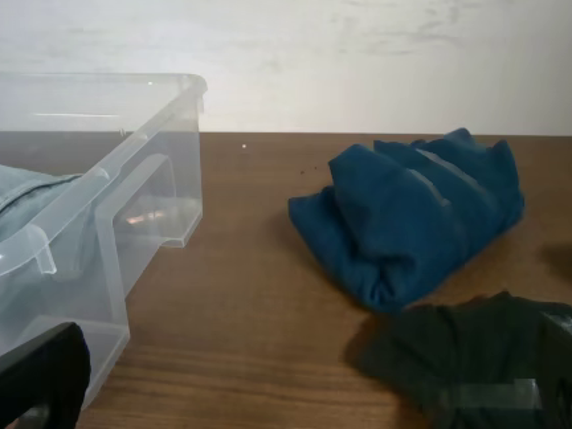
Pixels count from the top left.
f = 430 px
To get the black garment at (446, 347) out of the picture by the shortest sideways route, do I slide it right or left?
Answer: Right.
With pixel columns counted from the left edge, is the centre column minus the blue garment at (423, 197)'s column negative or positive?
Answer: Negative.
